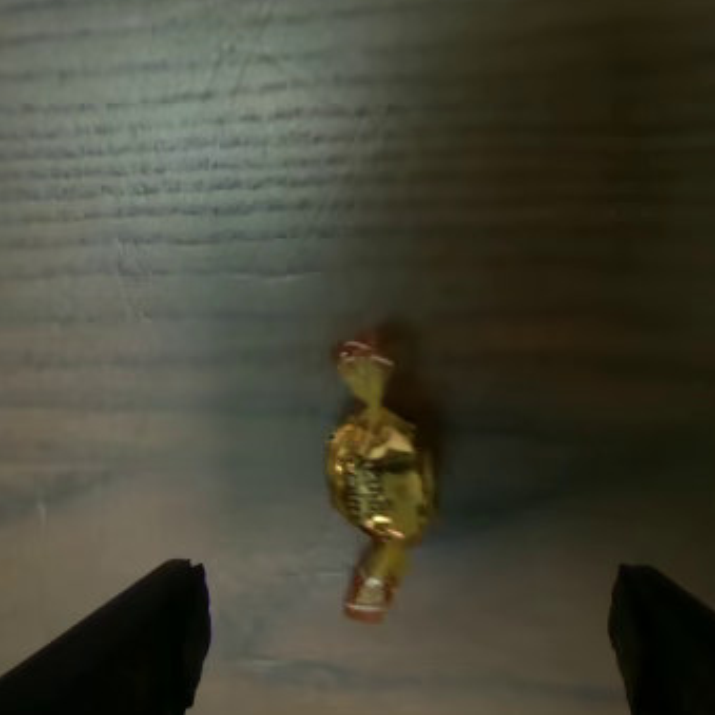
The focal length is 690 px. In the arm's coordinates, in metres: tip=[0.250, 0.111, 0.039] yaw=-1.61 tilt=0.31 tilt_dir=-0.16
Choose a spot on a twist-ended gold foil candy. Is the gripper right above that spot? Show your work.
Twist-ended gold foil candy: pixel (382, 477)
Where the gripper would land: (431, 439)
Offset right in the image: about -0.009 m
Offset up in the image: about -0.005 m
Image right, in the arm's axes = (cos(yaw), sin(yaw)) = (cos(-1.61), sin(-1.61)) = (-0.039, -0.999)
Image up, in the arm's axes = (-sin(yaw), cos(yaw)) = (0.999, -0.039)
Move = offset right * image right + offset up * image up = -0.009 * (-0.039, -0.999) + (-0.005) * (0.999, -0.039) = (-0.005, 0.009) m
Goal = tip + move = (0.250, 0.111) + (-0.005, 0.009) = (0.245, 0.120) m
Length of the move = sqrt((-0.005)^2 + 0.009^2) = 0.010 m
Lined up (within 0.02 m)? 0.010 < 0.02, so yes
